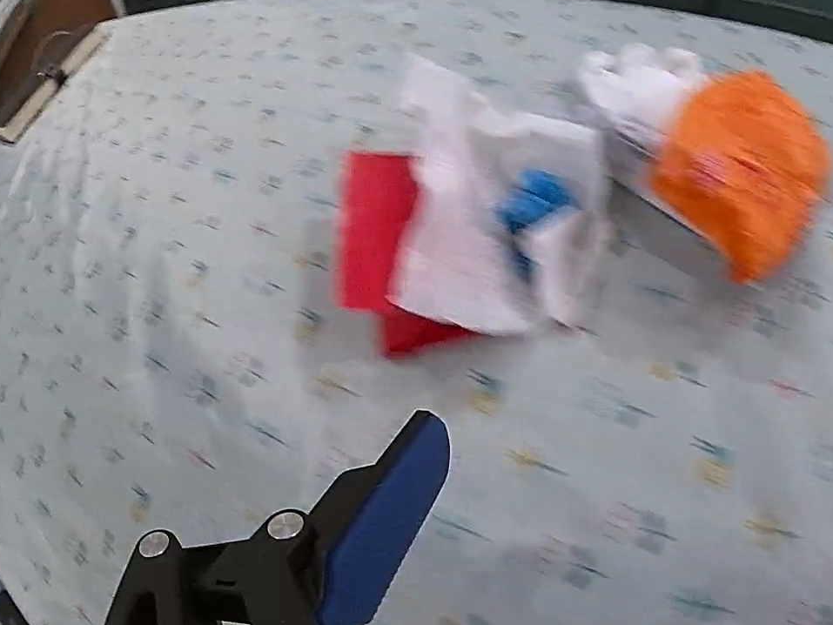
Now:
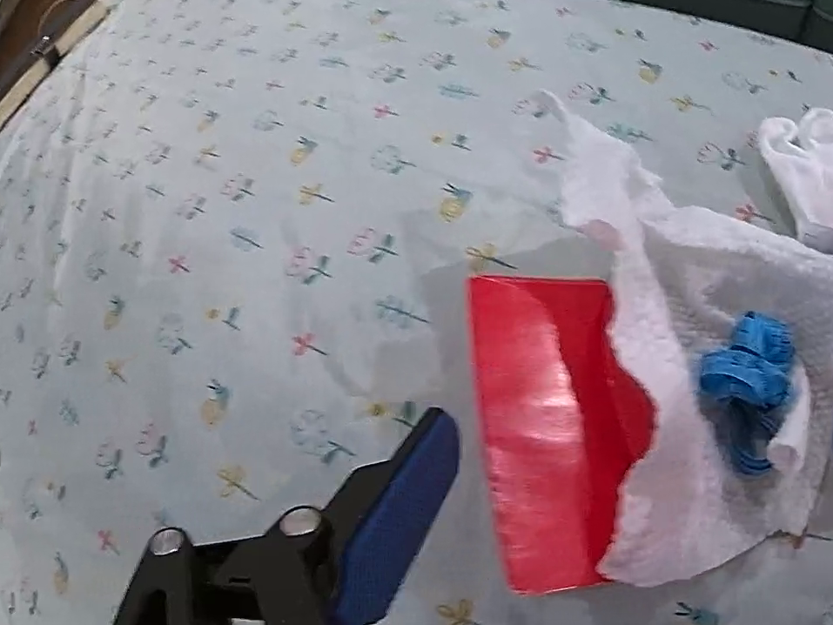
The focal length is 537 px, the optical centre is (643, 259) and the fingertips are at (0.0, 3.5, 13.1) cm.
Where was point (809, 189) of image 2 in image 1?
[606, 96]
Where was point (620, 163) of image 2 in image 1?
[456, 87]
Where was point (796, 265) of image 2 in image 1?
[562, 134]
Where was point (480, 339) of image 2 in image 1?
[353, 192]
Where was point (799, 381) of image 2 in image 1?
[565, 213]
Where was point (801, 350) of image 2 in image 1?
[570, 194]
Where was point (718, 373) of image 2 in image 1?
[503, 208]
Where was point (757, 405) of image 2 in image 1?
[522, 222]
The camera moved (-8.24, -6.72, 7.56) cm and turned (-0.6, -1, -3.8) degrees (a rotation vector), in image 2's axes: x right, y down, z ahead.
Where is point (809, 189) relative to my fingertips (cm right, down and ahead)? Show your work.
In image 1: (606, 96)
Lens distortion: small
With the camera's turn undone = (606, 96) rotated by (0.6, 1, 3.8) degrees = (626, 88)
Shift in x = 626 - 809 = -183 px
Pixels from centre = 626 - 643 = -17 px
Depth = (focal length * move right - pixels from centre * move ahead) / shift = (537 * (-8.24) - (-17) * 7.56) / (-183) = (-4424.88 - (-128.52)) / (-183) = -4296.36 / (-183) = 23.5 cm
Right of the camera: about 7.5 cm
Down from the camera: about -3.2 cm
From the fingertips = (right, down, depth) - fingertips = (7.5, -3.2, 23.5) - (0.0, 3.5, 13.1) = (7.5, -6.7, 10.4) cm
Would the fingertips close on that exact spot? no
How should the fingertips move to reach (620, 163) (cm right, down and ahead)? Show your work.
In image 1: (456, 87)
Lens distortion: too large to triangulate
Depth by eye: about 18.1 cm
Right of the camera = (x - centre x) * depth / focal length = (620 - 643) * 18.1 / 537 = -0.8 cm
Down from the camera = (y - centre y) * depth / focal length = (163 - 259) * 18.1 / 537 = -3.2 cm
From the fingertips = (right, down, depth) - fingertips = (-0.8, -3.2, 18.1) - (0.0, 3.5, 13.1) = (-0.8, -6.7, 5.0) cm
Would the fingertips close on that exact spot? no
